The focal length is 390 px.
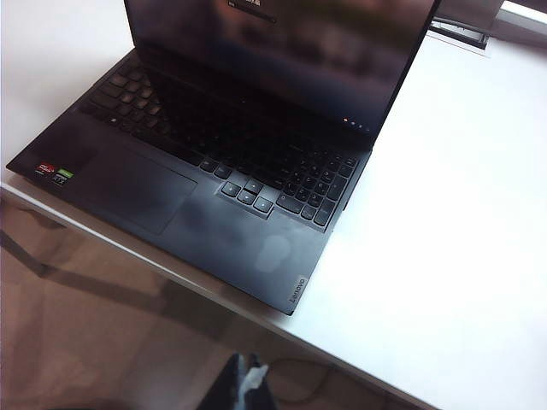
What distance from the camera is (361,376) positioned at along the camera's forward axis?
1.278 feet

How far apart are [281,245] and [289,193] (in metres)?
0.067

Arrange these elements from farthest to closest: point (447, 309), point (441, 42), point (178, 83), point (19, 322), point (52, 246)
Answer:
1. point (52, 246)
2. point (19, 322)
3. point (441, 42)
4. point (178, 83)
5. point (447, 309)

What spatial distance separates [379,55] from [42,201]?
15.62 inches

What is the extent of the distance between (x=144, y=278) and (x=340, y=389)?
2.087 ft

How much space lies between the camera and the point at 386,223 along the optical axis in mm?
458

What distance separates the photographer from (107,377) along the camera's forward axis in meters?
1.015

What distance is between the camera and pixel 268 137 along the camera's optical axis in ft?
1.594

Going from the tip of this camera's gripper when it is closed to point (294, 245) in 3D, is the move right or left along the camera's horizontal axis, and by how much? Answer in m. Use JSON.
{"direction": "right", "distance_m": 0.026}

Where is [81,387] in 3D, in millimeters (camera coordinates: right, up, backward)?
(-505, -471, -1001)

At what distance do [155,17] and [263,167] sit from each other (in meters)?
0.237

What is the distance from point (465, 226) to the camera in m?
0.464

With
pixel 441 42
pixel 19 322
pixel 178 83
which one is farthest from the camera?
pixel 19 322

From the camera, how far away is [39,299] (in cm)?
110.3

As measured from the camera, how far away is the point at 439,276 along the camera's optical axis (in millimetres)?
428

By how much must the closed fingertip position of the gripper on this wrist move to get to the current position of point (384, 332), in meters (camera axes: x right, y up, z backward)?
(0.115, -0.093, -0.296)

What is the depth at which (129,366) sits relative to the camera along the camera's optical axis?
103.2 centimetres

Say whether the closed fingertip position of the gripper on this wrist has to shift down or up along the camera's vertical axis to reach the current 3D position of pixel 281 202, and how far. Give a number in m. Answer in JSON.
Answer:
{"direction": "up", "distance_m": 0.039}

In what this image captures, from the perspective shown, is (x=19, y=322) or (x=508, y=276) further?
(x=19, y=322)

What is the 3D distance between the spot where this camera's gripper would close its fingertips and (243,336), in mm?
1054

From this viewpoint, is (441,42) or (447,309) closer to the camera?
(447,309)

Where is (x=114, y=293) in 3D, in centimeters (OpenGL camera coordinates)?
(-47.4, -25.9, -112.5)

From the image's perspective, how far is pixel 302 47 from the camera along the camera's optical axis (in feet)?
1.424

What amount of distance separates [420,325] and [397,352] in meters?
0.039

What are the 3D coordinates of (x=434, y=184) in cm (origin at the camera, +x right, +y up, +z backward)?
(19.7, 2.4, -49.3)

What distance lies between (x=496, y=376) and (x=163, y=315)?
914 mm

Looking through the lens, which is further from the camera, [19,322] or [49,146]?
[19,322]
